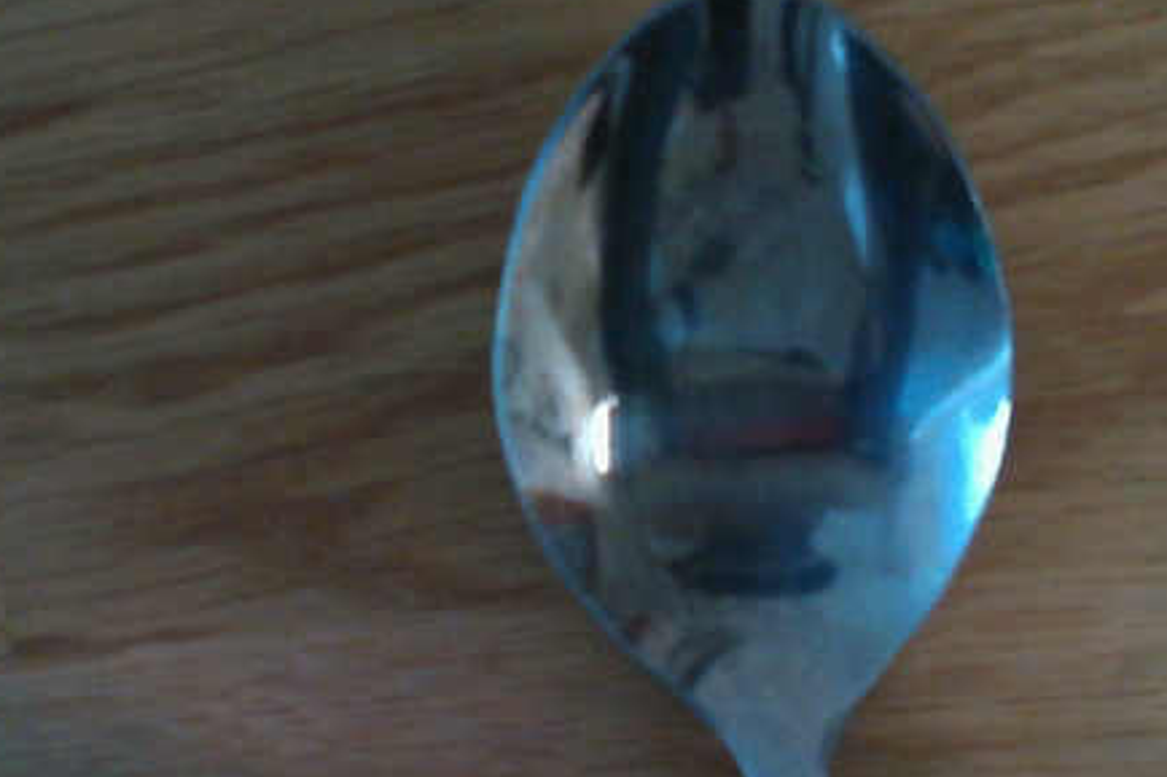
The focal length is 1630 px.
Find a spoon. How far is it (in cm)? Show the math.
Pixel: (754, 305)
Endpoints: (497, 405), (972, 533)
Apparent size = √((972 - 497)² + (533 - 405)²) = 492 px
Actual size ≈ 3.8 cm
Depth = focal length × actual size / apparent size = 1630 × 3.8 / 492 = 12.6 cm
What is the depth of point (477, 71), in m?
0.149
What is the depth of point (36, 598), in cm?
14.9
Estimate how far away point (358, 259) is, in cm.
14.9
